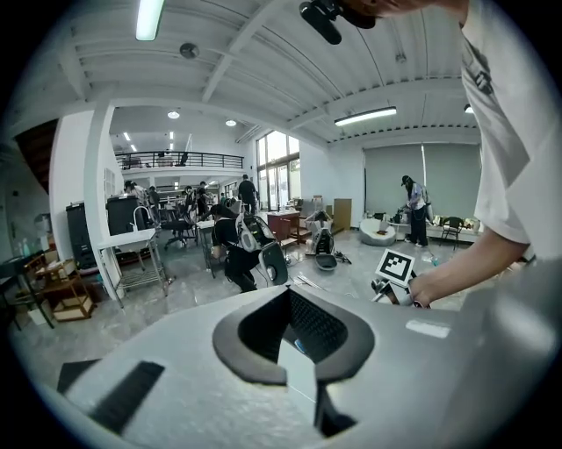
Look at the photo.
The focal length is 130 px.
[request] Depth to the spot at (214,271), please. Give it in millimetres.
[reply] 1845 mm
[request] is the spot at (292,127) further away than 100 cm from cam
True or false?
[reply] true
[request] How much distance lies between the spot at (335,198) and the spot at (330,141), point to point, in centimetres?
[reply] 196.1 cm
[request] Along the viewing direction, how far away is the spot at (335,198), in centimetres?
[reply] 436.7 cm
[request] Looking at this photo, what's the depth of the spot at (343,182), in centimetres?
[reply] 410.0 cm
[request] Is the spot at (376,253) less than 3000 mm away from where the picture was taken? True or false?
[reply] true
